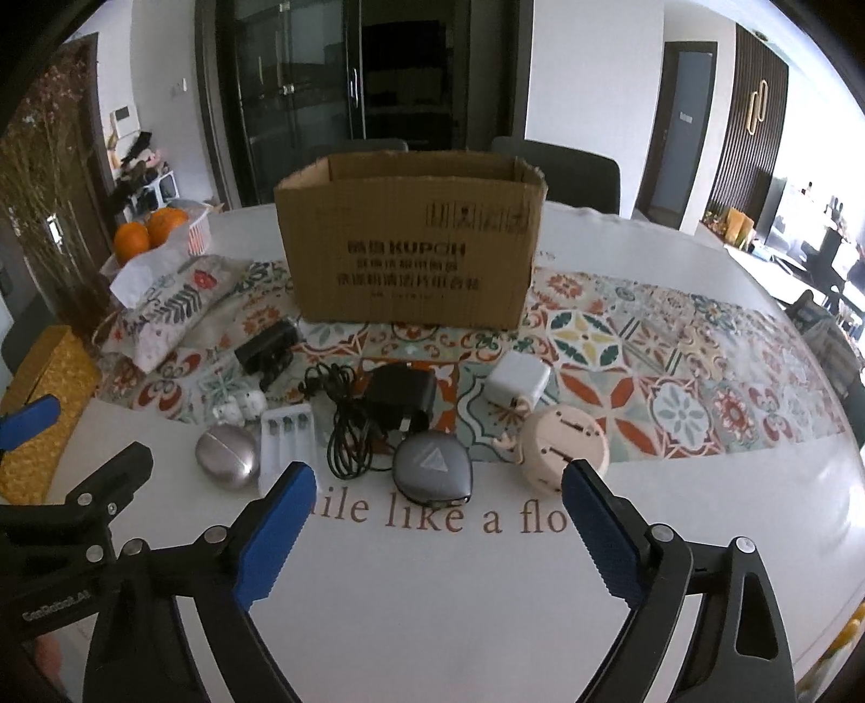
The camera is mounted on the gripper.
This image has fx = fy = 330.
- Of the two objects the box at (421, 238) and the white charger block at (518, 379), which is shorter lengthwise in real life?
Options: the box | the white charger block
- the white charger block
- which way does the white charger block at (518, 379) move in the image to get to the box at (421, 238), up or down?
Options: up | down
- up
